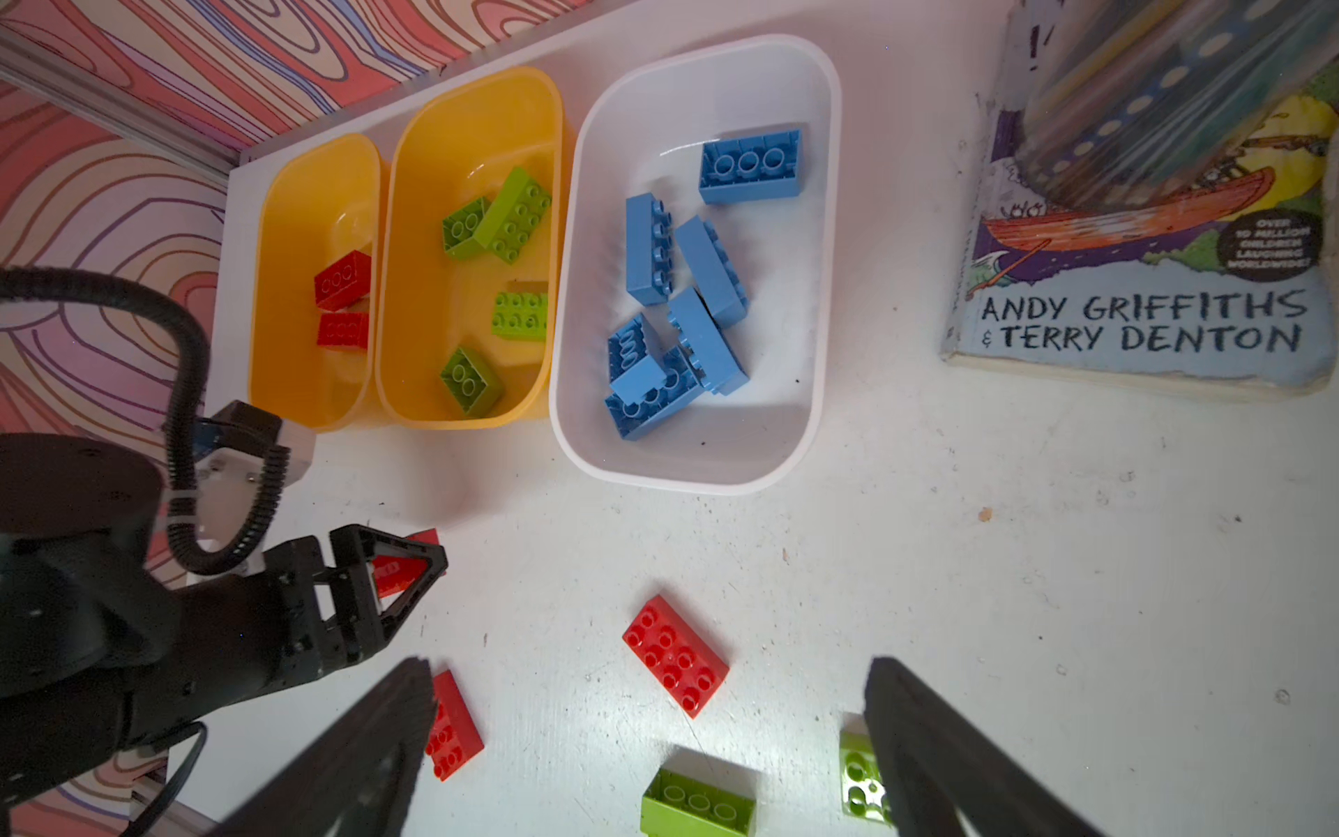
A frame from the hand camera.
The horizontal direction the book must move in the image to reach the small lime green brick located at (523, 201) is left.
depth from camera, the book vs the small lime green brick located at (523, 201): closer
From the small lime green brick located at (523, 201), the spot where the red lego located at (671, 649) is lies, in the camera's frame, 113 mm right, 298 mm down and 74 mm back.
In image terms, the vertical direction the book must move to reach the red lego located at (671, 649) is down.
